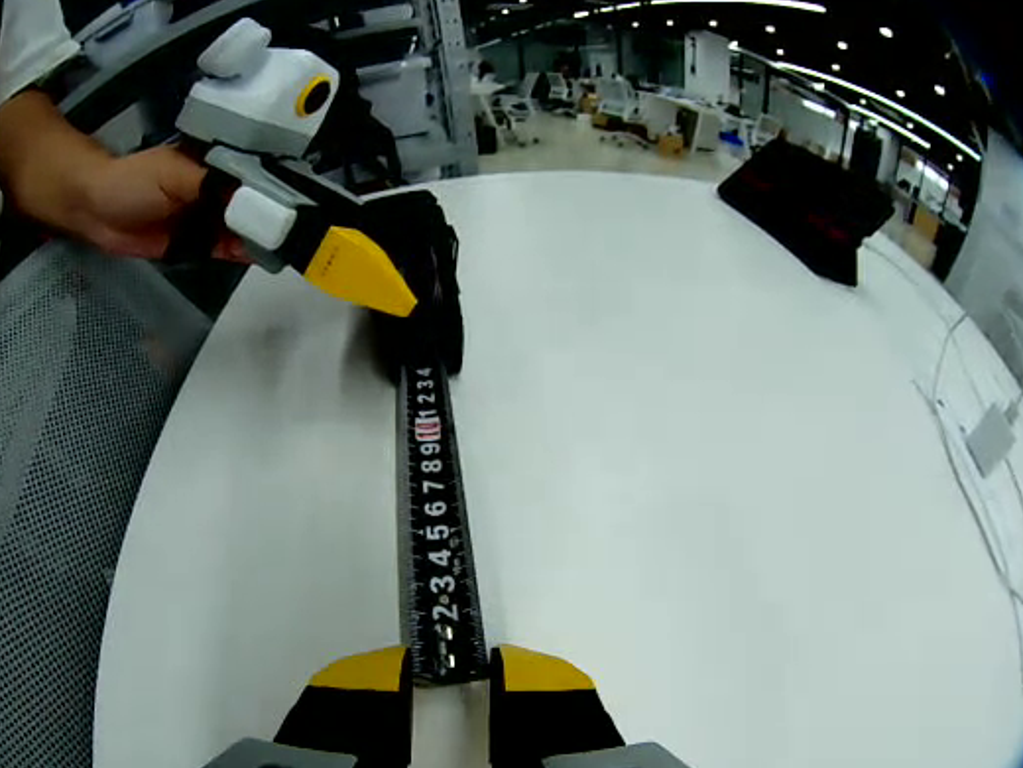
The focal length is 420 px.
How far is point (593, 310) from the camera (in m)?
0.245
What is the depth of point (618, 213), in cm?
34.8
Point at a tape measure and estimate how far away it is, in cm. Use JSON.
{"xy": [443, 637], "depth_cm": 11.6}
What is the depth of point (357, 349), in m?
0.244
